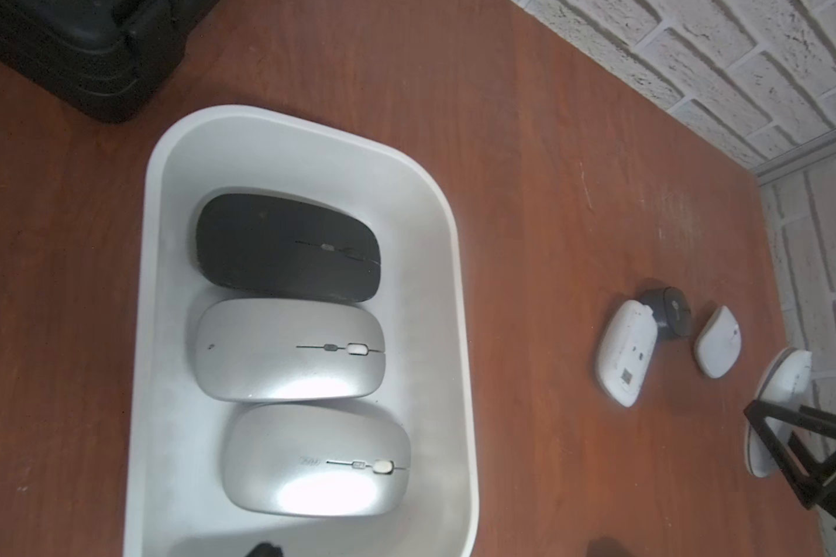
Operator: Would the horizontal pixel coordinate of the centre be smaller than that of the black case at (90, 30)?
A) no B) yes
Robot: A)
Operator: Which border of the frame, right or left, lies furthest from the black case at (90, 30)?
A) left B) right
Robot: B)
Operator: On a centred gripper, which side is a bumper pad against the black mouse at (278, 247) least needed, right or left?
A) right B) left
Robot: A)
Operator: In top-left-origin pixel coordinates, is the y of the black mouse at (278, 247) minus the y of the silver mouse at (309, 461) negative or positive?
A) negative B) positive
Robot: A)
